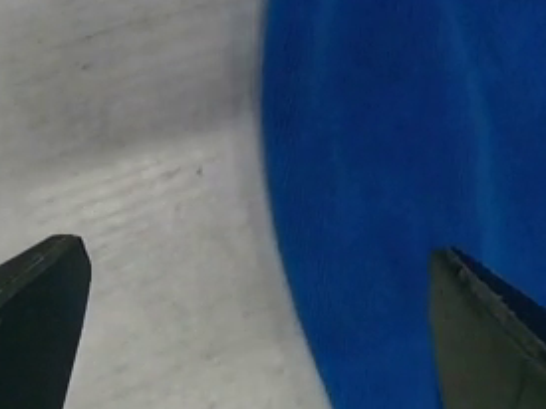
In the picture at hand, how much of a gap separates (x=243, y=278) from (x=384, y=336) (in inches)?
1.93

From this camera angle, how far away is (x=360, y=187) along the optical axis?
0.23m

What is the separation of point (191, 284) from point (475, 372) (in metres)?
0.13

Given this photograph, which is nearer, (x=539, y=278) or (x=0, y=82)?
(x=0, y=82)

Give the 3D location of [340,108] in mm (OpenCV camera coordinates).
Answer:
(19, -28, 222)

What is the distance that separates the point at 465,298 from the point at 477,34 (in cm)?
13.2

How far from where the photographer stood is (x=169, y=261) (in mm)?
229

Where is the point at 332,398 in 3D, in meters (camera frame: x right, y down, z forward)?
(0.019, 0.062, 0.254)

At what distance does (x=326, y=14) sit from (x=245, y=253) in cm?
7.4

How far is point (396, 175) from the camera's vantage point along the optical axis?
0.767 feet

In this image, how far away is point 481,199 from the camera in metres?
0.25

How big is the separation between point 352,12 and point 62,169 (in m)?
0.09

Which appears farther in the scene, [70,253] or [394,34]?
[394,34]

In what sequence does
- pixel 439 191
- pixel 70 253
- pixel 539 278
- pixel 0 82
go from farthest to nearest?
pixel 539 278
pixel 439 191
pixel 0 82
pixel 70 253

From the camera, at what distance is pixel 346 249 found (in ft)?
0.78

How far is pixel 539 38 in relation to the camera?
23.5 cm

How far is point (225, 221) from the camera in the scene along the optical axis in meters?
0.23

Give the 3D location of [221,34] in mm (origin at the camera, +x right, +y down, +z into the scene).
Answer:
(-14, -46, 210)

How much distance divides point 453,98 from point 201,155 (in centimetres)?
7.7

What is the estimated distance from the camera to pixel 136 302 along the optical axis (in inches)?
9.09

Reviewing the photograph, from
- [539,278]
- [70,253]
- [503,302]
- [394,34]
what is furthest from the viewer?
[539,278]

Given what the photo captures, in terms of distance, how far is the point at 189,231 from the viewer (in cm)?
22.8
